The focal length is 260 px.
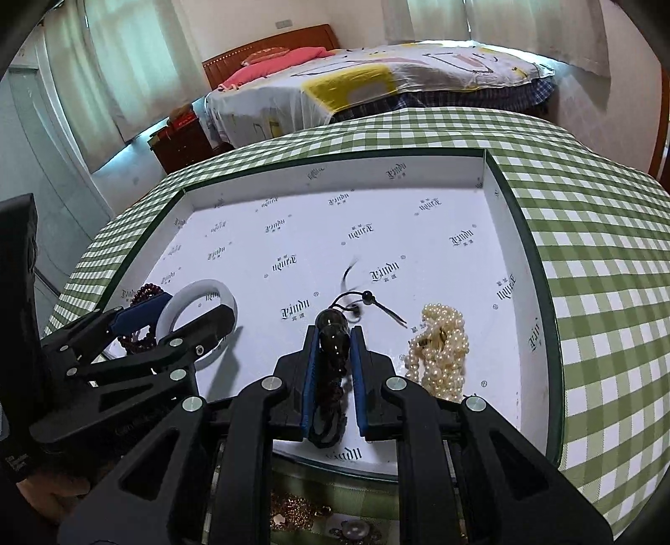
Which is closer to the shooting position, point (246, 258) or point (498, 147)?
point (246, 258)

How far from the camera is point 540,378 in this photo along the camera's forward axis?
0.077 meters

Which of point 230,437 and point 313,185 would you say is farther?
point 313,185

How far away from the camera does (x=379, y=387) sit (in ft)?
0.248

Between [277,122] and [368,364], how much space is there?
2.267ft

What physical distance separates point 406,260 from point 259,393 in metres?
0.122

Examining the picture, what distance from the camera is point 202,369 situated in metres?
0.143

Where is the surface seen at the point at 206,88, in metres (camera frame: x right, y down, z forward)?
(-1.129, -1.602, 1.640)

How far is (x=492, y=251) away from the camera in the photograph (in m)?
0.147

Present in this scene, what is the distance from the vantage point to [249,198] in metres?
0.259

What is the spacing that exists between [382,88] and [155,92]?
87.78 inches

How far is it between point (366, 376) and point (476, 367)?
0.066 meters

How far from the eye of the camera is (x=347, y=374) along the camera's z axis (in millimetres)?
117

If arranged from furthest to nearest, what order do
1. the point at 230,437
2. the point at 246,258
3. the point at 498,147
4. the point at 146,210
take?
the point at 146,210
the point at 498,147
the point at 246,258
the point at 230,437

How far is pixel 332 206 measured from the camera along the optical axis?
0.216 meters

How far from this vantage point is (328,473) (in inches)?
3.66

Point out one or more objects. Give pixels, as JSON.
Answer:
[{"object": "tablecloth", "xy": [607, 252]}, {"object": "small round pendant", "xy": [356, 530]}, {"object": "black cord tassel", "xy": [333, 340]}]

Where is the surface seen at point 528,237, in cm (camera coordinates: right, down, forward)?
(10.1, -1.7, 10.7)
